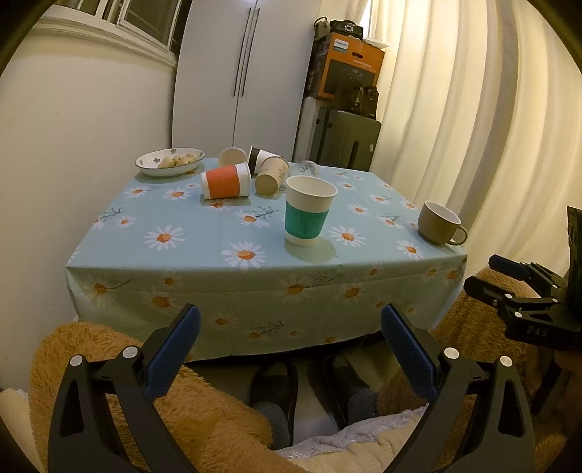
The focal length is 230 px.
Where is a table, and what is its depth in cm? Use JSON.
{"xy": [120, 254], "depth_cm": 25.1}
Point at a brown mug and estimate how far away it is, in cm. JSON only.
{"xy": [438, 223], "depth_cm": 39.7}
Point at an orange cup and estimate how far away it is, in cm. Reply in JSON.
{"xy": [226, 180], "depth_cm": 39.2}
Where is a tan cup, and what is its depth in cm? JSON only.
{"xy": [271, 174], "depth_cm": 44.3}
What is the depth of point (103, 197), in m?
0.65
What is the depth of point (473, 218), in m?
0.76
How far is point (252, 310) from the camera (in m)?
0.33
